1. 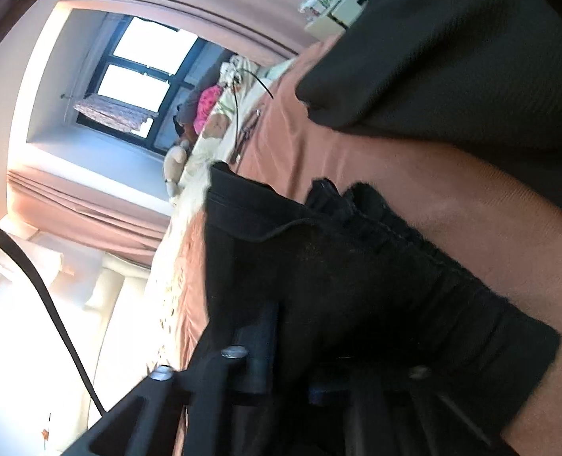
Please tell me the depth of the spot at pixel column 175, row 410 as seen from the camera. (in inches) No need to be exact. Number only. 2
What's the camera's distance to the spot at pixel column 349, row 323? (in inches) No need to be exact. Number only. 3
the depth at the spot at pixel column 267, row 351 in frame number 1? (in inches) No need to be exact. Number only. 3
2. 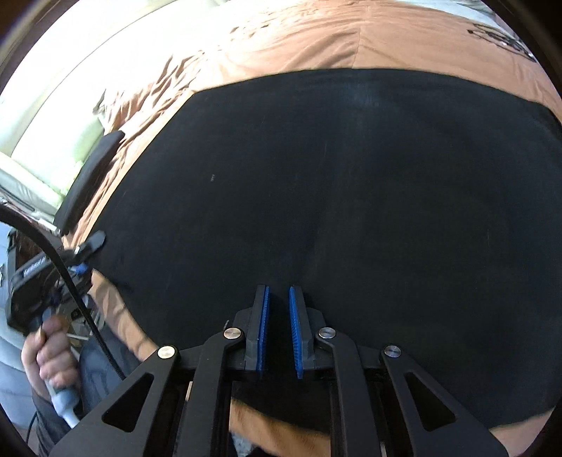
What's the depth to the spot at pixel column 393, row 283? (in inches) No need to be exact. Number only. 4
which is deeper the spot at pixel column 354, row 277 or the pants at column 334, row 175 pants at column 334, row 175
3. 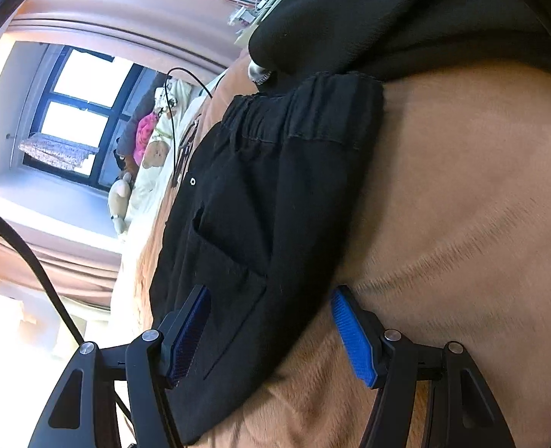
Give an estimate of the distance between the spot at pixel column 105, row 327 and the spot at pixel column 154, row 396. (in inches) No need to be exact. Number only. 64
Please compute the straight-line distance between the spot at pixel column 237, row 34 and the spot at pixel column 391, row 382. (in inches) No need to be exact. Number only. 67
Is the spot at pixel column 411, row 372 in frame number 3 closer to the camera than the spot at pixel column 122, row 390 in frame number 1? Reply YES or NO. YES.
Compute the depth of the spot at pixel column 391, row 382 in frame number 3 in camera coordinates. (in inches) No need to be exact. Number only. 2
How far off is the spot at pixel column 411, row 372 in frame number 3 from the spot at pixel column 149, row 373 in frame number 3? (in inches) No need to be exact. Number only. 3
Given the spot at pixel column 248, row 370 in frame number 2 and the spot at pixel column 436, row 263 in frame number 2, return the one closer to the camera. spot at pixel column 248, row 370 in frame number 2
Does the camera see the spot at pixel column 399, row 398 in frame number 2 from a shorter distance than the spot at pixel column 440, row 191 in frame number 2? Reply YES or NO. YES.
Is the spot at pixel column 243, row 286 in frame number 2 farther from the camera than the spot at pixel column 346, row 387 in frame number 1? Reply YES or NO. YES.
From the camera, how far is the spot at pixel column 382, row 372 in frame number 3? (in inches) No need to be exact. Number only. 2
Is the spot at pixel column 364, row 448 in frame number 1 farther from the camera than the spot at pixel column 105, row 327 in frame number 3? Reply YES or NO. NO.
